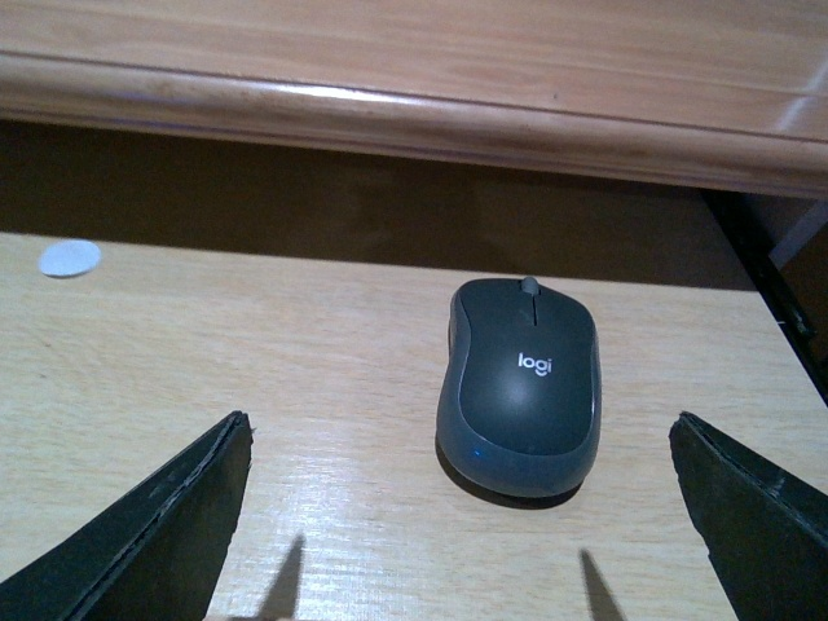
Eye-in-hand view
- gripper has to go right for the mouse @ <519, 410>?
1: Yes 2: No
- 1
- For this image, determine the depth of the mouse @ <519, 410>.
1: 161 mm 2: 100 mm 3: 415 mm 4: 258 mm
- 1
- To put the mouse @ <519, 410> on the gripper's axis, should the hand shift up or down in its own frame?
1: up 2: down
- 2
